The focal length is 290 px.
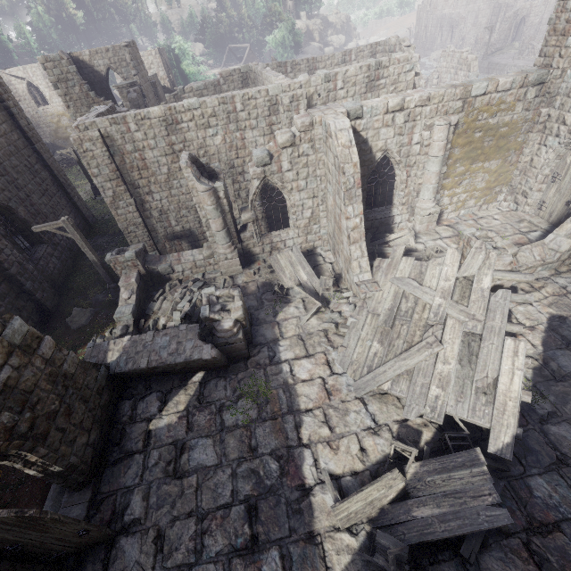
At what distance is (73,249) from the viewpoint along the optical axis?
19.1 m

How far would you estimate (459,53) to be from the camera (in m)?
26.5

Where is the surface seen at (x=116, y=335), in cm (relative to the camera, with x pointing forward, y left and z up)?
(1188, 704, -210)

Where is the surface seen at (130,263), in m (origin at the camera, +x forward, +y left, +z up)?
(13.30, 7.21, 1.02)

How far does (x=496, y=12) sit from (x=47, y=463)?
357 feet

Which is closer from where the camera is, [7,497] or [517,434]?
[517,434]

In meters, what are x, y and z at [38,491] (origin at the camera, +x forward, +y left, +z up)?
(8.52, 7.36, -6.14)

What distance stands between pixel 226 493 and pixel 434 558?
16.3 ft

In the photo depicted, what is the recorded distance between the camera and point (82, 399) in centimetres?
840

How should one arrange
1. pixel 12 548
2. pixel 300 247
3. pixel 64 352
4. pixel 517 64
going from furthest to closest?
1. pixel 517 64
2. pixel 300 247
3. pixel 64 352
4. pixel 12 548

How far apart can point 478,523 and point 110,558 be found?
8.39 meters

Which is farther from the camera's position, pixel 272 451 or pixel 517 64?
pixel 517 64

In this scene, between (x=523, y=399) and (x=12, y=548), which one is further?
(x=523, y=399)

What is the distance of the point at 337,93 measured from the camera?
14.1 meters

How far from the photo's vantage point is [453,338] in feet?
28.3

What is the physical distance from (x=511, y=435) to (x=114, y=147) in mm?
18207

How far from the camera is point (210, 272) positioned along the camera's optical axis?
1459cm

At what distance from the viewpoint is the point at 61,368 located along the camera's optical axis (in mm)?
7871

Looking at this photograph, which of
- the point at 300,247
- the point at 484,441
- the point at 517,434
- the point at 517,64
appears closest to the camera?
the point at 517,434

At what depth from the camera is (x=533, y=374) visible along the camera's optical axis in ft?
28.4

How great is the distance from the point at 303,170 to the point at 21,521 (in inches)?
505

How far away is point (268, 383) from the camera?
931 cm

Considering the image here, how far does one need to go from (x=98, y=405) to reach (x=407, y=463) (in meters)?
9.25
